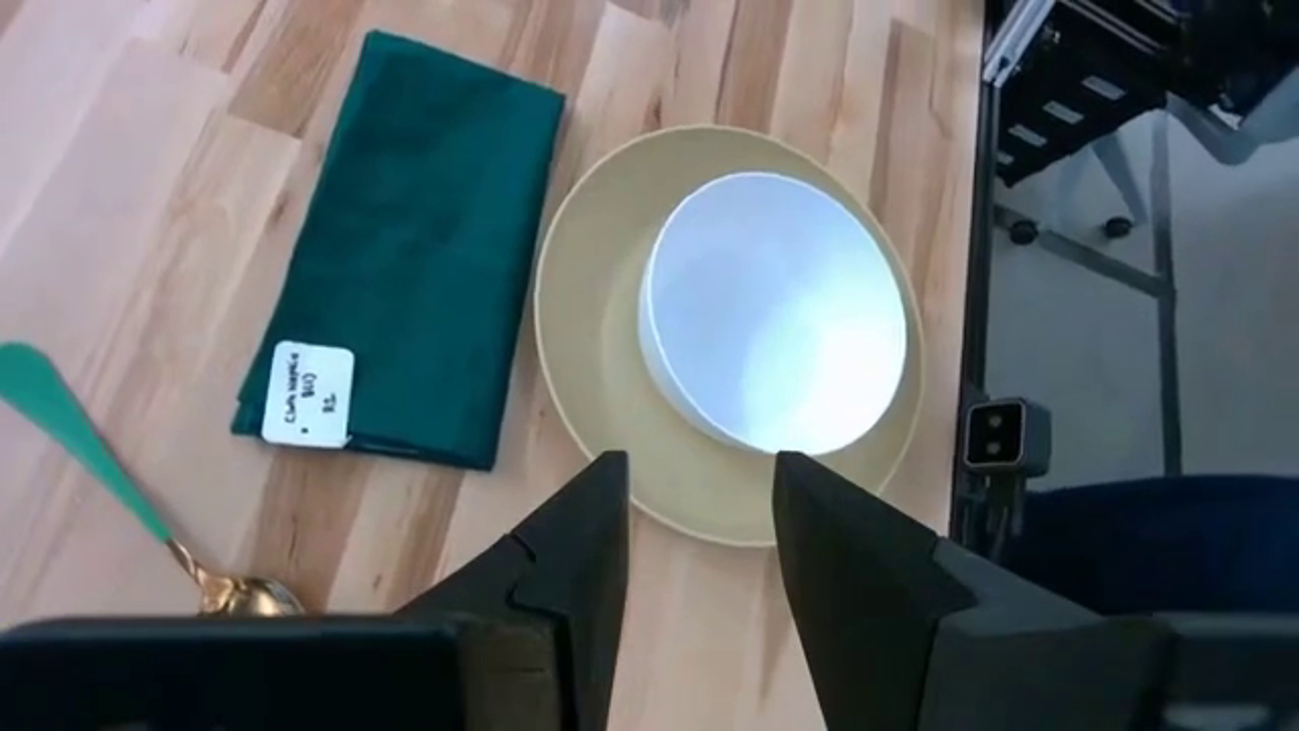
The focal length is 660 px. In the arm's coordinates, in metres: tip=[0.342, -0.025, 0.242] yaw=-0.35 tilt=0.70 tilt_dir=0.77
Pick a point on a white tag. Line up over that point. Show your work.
White tag: pixel (309, 394)
Where the gripper would land: (507, 530)
Offset right in the picture ≈ -0.100 m
Offset up in the picture ≈ 0.060 m
Picture right, in the arm's axes = (cos(yaw), sin(yaw)) = (cos(-0.35), sin(-0.35)) = (0.939, -0.343)
Picture up, in the arm's axes = (-sin(yaw), cos(yaw)) = (0.343, 0.939)
Move = offset right × picture right + offset up × picture up = -0.100 × (0.939, -0.343) + 0.060 × (0.343, 0.939) = (-0.073, 0.091) m
New position = tip + move = (0.342, -0.025) + (-0.073, 0.091) = (0.269, 0.066) m
Distance to move = √((-0.073)² + 0.091²) = 0.117 m
Already lined up (within 0.02 m)? 0.117 ≥ 0.02, so no
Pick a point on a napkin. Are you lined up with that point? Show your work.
Napkin: pixel (402, 291)
Where the gripper would land: (507, 530)
Offset right in the picture ≈ -0.064 m
Offset up in the picture ≈ 0.122 m
Picture right, in the arm's axes = (cos(yaw), sin(yaw)) = (cos(-0.35), sin(-0.35)) = (0.939, -0.343)
Picture up, in the arm's axes = (-sin(yaw), cos(yaw)) = (0.343, 0.939)
Move = offset right × picture right + offset up × picture up = -0.064 × (0.939, -0.343) + 0.122 × (0.343, 0.939) = (-0.018, 0.137) m
New position = tip + move = (0.342, -0.025) + (-0.018, 0.137) = (0.324, 0.112) m
Distance to move = √((-0.018)² + 0.137²) = 0.138 m
Lined up (within 0.02 m)? 0.138 ≥ 0.02, so no
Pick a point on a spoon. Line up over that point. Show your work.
Spoon: pixel (37, 394)
Where the gripper would land: (507, 530)
Offset right in the picture ≈ -0.210 m
Offset up in the picture ≈ 0.055 m
Picture right, in the arm's axes = (cos(yaw), sin(yaw)) = (cos(-0.35), sin(-0.35)) = (0.939, -0.343)
Picture up, in the arm's axes = (-sin(yaw), cos(yaw)) = (0.343, 0.939)
Move = offset right × picture right + offset up × picture up = -0.210 × (0.939, -0.343) + 0.055 × (0.343, 0.939) = (-0.178, 0.124) m
New position = tip + move = (0.342, -0.025) + (-0.178, 0.124) = (0.164, 0.099) m
Distance to move = √((-0.178)² + 0.124²) = 0.217 m
Already lined up (within 0.02 m)? 0.217 ≥ 0.02, so no
